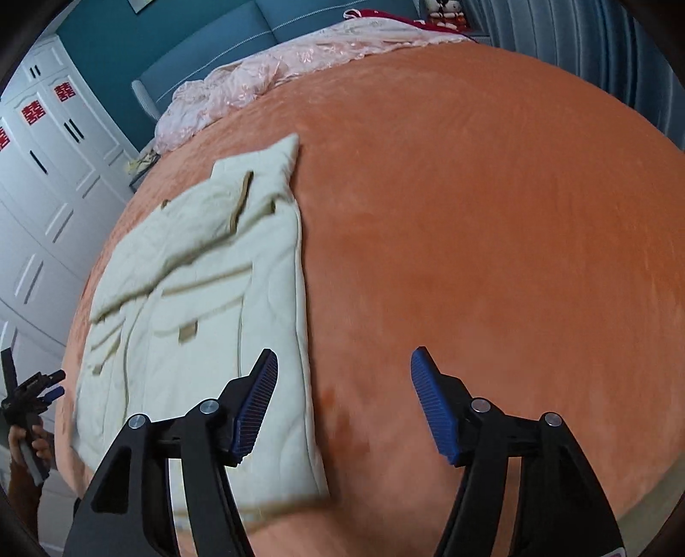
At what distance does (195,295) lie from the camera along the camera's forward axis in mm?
257

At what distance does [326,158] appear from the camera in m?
0.348

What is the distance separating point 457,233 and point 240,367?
20.9cm

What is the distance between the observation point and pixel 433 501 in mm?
114

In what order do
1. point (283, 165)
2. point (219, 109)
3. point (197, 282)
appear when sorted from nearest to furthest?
point (197, 282) → point (283, 165) → point (219, 109)

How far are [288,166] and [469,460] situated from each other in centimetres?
37.2

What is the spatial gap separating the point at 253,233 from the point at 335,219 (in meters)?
0.091

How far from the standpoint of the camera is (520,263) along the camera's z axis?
174 millimetres

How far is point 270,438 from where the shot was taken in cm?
15.8

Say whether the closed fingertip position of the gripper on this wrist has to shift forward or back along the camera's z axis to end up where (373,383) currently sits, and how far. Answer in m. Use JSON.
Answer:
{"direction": "forward", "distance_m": 0.039}

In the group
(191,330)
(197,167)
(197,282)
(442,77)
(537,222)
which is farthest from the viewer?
(197,167)

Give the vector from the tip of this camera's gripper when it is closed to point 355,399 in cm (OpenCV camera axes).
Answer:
(0.6, 3.8, 3.7)

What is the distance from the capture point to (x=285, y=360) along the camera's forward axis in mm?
183

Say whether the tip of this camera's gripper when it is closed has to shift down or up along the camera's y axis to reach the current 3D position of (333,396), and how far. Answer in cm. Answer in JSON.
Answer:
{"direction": "down", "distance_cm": 3.8}

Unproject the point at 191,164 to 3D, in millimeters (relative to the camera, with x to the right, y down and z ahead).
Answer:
(-481, -388, 664)

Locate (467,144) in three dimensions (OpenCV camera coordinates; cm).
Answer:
(15.4, -18.1, 27.4)

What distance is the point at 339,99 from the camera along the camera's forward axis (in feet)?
1.678

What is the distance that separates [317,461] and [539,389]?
0.149 metres

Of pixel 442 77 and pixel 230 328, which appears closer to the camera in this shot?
pixel 230 328

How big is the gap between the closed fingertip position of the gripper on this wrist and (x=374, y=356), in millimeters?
54

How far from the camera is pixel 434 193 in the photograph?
9.53 inches

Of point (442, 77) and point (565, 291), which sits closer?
point (565, 291)

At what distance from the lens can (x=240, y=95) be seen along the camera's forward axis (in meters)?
0.929

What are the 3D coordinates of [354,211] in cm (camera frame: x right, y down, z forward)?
(1.0, -7.8, 26.4)

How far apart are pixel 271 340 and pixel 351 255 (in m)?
0.101

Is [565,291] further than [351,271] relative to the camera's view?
No

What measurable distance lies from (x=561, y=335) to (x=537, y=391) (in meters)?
0.044
